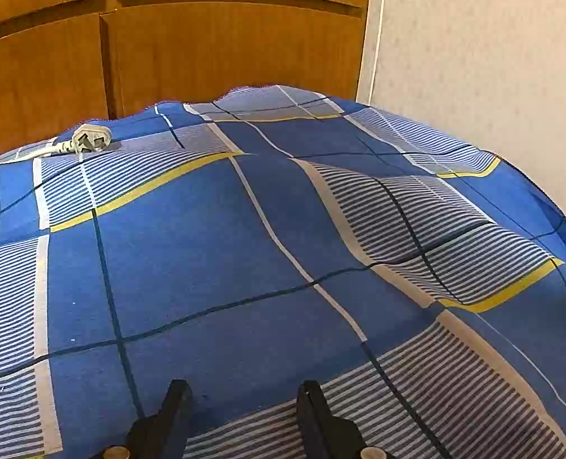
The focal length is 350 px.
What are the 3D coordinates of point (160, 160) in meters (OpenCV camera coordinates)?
(-0.080, -0.049, 0.218)

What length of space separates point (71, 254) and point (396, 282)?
0.181m

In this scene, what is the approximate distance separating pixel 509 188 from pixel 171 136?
14.20 inches

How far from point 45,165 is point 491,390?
30.8 cm

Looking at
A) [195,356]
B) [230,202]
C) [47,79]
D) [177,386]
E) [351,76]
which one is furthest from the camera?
[351,76]

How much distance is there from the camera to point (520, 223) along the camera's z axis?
27.8 cm

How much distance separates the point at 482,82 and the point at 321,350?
43.7 cm

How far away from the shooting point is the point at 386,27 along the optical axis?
0.478 meters

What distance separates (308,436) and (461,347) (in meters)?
0.081

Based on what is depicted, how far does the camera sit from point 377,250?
199mm

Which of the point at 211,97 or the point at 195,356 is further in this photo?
the point at 211,97

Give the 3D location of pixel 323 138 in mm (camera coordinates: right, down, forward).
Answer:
(43, -95, 350)

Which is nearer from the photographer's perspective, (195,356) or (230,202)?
(195,356)

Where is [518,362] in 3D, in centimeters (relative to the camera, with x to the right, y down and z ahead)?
(10.8, 5.1, 11.9)

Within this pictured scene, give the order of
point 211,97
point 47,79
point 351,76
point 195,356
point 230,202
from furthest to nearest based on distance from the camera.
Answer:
point 351,76
point 211,97
point 47,79
point 230,202
point 195,356

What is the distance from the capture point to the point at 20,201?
0.204 meters

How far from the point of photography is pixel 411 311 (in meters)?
0.154

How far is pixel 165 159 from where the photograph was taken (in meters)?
0.218

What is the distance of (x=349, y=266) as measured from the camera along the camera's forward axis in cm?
18.4

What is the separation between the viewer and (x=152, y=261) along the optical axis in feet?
0.562

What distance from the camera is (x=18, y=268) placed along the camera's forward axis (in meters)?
0.156

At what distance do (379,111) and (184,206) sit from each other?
1.051 feet

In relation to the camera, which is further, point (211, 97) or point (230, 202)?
point (211, 97)
